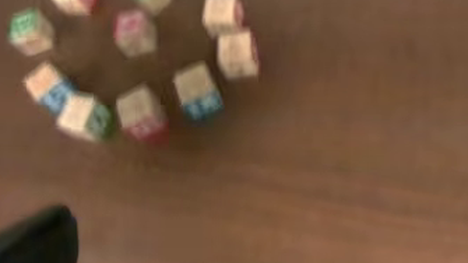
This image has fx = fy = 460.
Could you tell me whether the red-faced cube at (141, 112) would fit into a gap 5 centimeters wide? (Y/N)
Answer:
Y
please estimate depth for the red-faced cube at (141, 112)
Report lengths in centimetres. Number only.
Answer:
39.7
